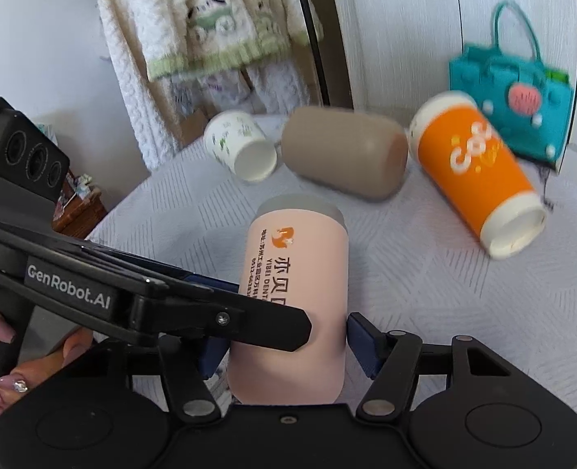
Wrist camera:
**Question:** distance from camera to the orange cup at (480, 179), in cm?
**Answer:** 19.1 centimeters

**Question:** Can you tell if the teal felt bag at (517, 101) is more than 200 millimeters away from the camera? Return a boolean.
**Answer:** true

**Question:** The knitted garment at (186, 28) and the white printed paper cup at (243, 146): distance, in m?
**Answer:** 0.530 meters

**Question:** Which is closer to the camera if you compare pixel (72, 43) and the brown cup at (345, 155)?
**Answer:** the brown cup at (345, 155)

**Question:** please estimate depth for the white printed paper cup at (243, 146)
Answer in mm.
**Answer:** 308 millimeters

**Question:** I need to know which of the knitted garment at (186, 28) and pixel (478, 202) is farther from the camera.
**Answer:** the knitted garment at (186, 28)

